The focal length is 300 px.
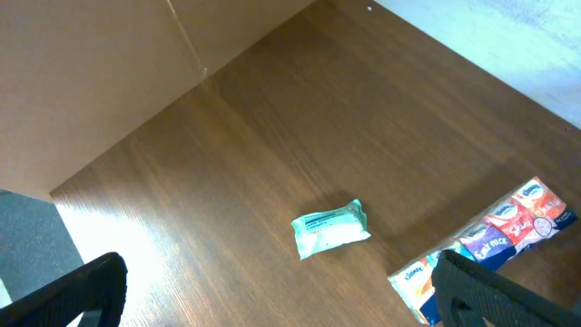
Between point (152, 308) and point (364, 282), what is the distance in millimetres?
339

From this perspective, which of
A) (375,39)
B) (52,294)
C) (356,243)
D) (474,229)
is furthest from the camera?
(375,39)

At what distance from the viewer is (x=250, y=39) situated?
0.650 meters

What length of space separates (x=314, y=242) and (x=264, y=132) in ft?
0.789

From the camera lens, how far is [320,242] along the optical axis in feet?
1.462

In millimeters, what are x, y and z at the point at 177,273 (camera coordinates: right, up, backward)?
(-188, -181, -485)

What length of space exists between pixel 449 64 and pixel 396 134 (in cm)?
20.5

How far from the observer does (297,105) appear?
592 mm

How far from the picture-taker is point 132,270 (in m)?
0.494

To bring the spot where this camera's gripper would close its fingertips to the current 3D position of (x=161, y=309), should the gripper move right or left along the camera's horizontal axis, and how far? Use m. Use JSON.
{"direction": "left", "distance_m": 0.206}

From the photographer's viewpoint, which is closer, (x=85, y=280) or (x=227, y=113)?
(x=85, y=280)

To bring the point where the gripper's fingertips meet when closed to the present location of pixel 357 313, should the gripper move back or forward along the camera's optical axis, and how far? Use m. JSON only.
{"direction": "forward", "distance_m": 0.342}

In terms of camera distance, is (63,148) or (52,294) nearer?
(52,294)

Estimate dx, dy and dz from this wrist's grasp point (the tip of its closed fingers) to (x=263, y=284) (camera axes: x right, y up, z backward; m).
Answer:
(-0.042, -0.157, -0.370)

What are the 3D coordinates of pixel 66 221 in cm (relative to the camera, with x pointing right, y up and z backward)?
(-41.6, -10.5, -54.1)

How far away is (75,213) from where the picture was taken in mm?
546

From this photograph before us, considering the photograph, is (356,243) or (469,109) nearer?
(356,243)

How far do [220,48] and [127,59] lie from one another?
7.32 inches

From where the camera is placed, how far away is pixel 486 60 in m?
0.569

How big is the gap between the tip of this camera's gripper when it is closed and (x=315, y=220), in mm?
374

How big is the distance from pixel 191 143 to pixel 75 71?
214 millimetres

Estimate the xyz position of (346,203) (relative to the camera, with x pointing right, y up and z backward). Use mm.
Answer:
(94, -67, -504)

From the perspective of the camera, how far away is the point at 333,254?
18.65 inches

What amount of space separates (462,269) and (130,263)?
546mm

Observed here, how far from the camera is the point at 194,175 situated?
1.813 ft

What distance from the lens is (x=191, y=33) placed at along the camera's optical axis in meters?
0.542

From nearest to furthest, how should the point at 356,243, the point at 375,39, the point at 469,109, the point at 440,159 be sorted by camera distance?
the point at 356,243
the point at 440,159
the point at 469,109
the point at 375,39
